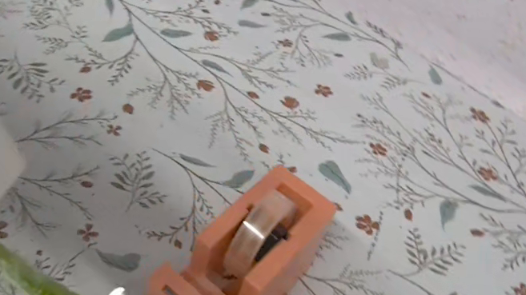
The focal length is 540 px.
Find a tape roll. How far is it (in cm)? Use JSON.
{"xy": [274, 213], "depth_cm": 28.2}
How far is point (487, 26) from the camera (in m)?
0.54
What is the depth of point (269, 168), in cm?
41.0
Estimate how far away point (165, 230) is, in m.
0.35
